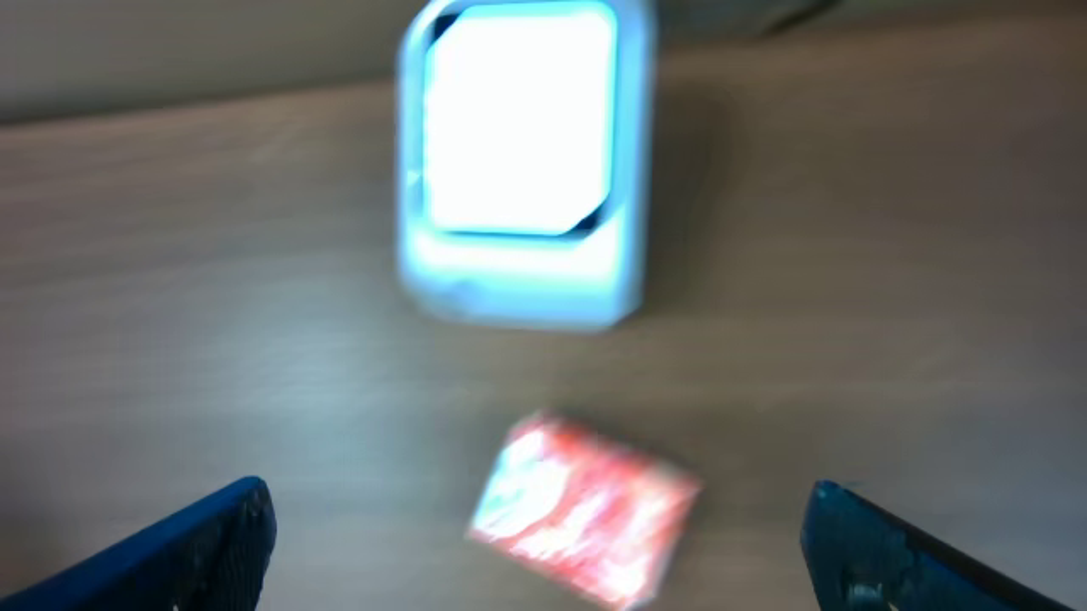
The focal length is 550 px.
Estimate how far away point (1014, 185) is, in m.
0.24
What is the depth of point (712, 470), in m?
0.24
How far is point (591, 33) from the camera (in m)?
0.20
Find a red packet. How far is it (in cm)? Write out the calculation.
Pixel: (586, 503)
Edge pixels: (555, 578), (611, 443)
Span in pixels = √((611 - 555)² + (578 - 443)²) = 146 px
True span ≈ 6.0 cm
Depth = focal length · true span / span in pixels = 550 · 6.0 / 146 = 22.6 cm
